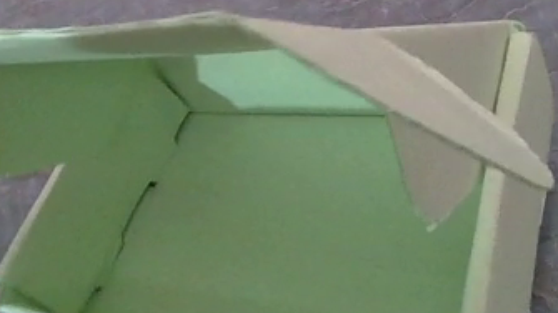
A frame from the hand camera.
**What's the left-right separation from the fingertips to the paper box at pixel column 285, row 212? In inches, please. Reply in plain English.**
0.3 inches to the right or so.

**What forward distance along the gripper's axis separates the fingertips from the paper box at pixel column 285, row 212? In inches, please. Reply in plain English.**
About 4.5 inches.

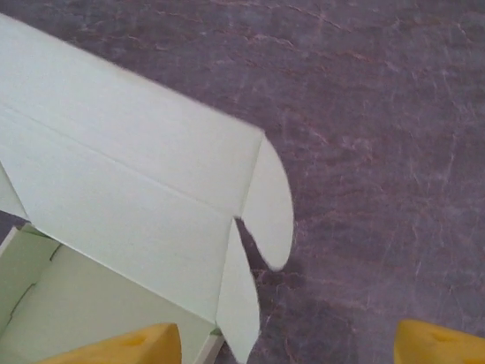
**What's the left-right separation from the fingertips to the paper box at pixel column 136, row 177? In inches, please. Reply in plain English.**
2.5 inches to the left or so.

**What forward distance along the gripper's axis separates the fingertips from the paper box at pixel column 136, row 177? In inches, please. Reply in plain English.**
About 2.6 inches.

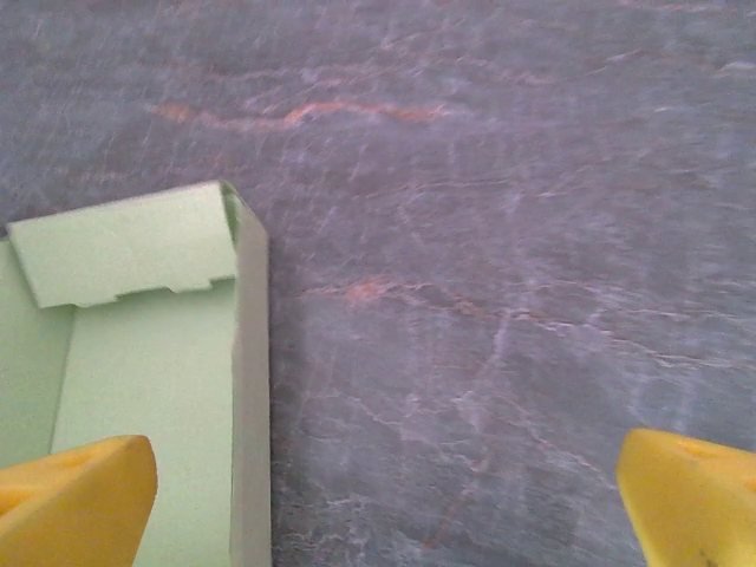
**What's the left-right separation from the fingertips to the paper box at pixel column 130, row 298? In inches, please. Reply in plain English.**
4.8 inches to the left or so.

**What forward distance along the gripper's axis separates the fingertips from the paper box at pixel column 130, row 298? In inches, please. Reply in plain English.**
About 5.0 inches.

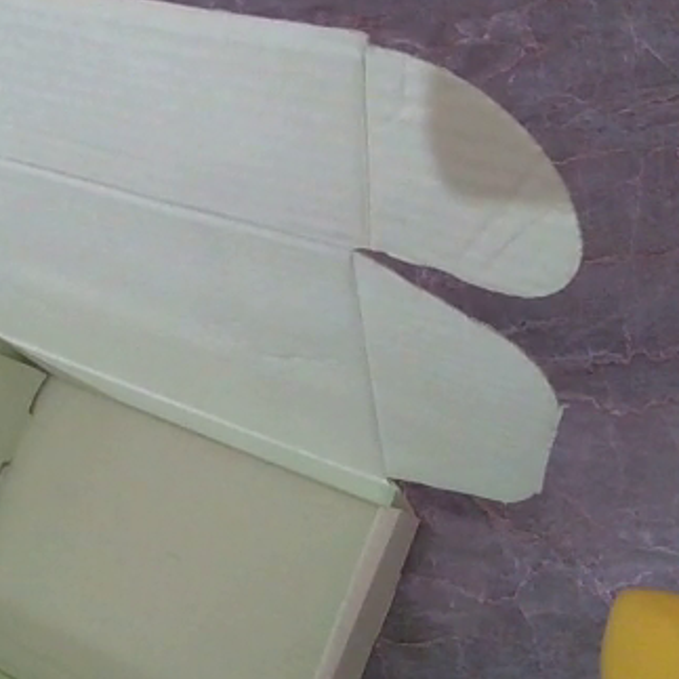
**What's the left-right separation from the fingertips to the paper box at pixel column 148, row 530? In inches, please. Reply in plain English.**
1.4 inches to the left or so.

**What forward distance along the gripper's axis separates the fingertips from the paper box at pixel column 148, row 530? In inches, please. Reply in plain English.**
About 5.9 inches.

